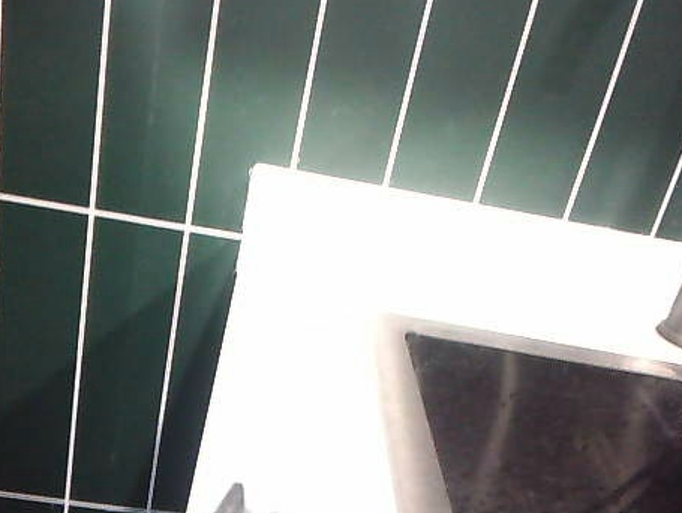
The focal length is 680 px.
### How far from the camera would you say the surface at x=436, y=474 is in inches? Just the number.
12.4

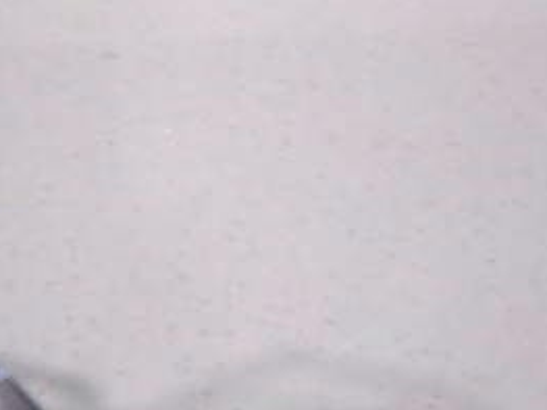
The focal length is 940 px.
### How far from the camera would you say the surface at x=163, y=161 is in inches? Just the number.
9.6

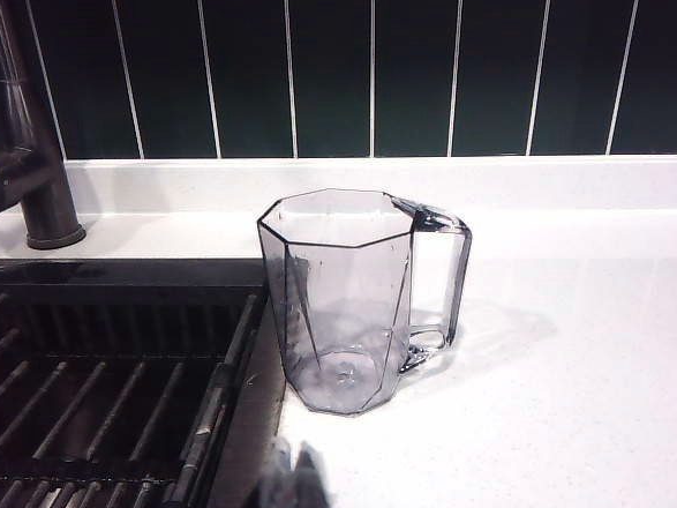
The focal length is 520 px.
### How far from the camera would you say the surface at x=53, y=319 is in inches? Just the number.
16.2

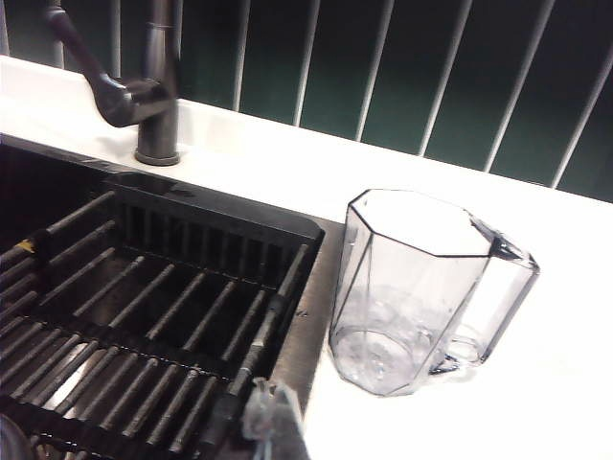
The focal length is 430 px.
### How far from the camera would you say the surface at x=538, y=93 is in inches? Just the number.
18.1

